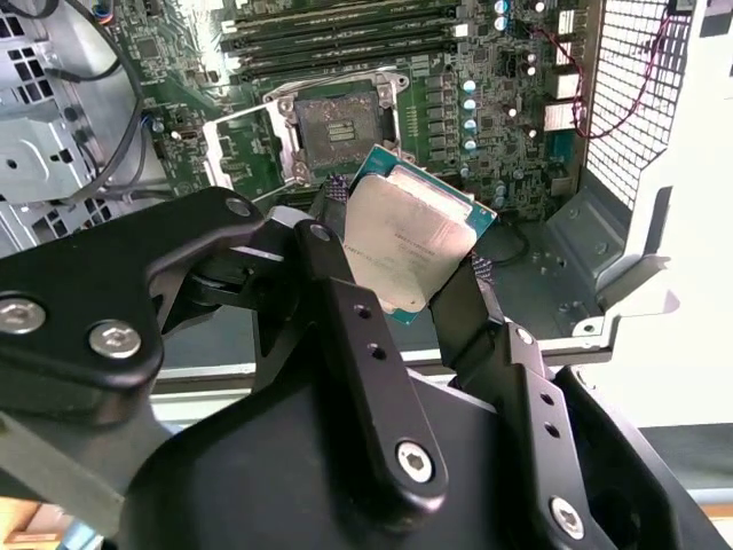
estimated depth of the square processor socket at (339,126)	12.9 inches
the square processor socket at (339,126) physical width	2.3 inches
